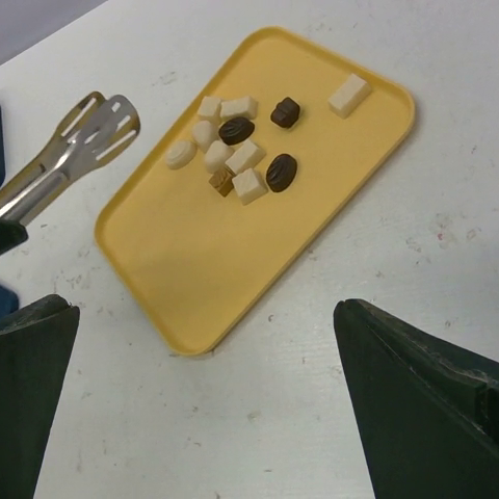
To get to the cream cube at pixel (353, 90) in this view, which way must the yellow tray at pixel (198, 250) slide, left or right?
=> right
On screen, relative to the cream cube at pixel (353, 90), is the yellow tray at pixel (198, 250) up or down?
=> down
